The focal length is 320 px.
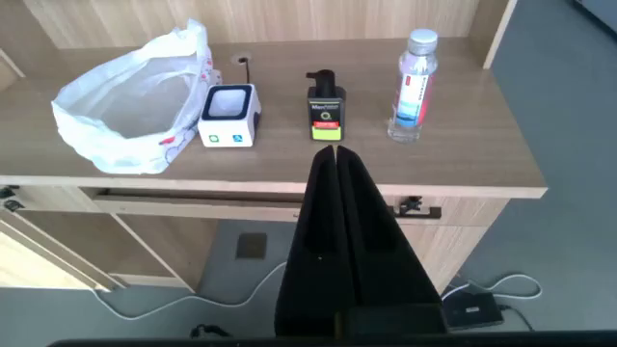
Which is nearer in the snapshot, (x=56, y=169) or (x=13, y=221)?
(x=56, y=169)

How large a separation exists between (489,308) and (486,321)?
47 mm

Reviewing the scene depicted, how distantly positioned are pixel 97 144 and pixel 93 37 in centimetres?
43.9

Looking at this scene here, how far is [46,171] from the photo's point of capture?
1.759 ft

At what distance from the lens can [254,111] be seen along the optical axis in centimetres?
56.7

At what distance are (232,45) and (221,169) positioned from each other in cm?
36.8

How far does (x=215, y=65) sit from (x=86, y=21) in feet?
1.10

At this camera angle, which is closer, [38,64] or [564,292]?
[38,64]

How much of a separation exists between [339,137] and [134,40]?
0.58 metres

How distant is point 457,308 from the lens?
105.8 cm

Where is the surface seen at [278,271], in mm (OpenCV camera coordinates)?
(-105, 350, 1104)

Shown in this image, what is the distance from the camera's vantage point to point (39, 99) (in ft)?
2.18

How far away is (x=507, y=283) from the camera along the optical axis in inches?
44.14

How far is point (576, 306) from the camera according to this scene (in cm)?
106.5

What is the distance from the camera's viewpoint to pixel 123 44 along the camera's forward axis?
2.507 ft

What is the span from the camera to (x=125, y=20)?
719 millimetres

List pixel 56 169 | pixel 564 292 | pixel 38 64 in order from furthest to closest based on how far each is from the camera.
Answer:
pixel 564 292
pixel 38 64
pixel 56 169

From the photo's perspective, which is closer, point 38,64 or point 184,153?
point 184,153

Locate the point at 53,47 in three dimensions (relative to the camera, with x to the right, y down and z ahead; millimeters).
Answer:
(-640, -312, 783)

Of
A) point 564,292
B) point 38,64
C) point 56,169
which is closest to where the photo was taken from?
point 56,169

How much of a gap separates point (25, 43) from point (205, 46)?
0.48m

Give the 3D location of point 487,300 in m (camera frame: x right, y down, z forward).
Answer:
(0.615, 0.441, 1.070)

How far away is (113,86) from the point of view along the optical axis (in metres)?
0.63
